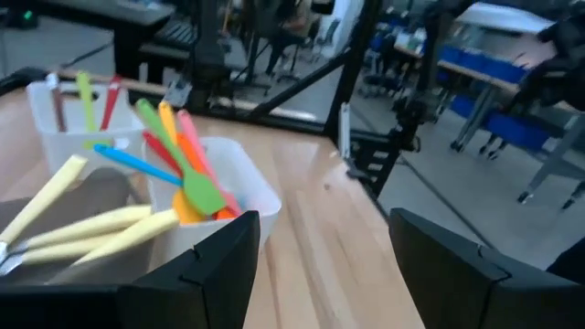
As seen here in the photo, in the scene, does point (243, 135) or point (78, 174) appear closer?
point (78, 174)

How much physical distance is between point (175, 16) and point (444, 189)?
112.49 inches

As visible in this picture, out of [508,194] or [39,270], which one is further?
[508,194]

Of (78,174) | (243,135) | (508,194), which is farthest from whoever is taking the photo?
(508,194)

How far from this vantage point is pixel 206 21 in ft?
2.150

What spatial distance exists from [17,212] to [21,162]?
183mm

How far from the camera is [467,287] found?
64 mm

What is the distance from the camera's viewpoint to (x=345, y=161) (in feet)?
2.386

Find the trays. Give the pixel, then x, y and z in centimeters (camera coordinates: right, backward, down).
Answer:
(260, 194), at (-4.6, -40.0, 3.6)

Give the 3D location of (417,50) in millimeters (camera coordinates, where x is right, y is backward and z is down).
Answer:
(2035, -4894, -1941)

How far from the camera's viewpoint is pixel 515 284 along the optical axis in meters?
0.055

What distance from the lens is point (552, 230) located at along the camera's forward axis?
2.847 m

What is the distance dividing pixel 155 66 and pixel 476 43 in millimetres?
4740

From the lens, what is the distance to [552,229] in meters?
2.867

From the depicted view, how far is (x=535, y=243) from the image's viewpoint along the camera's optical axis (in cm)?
255.1

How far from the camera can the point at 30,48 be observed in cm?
294.9

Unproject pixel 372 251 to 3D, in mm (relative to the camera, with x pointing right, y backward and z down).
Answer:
(119, -455, 130)

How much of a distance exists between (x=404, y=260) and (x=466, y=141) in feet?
15.714
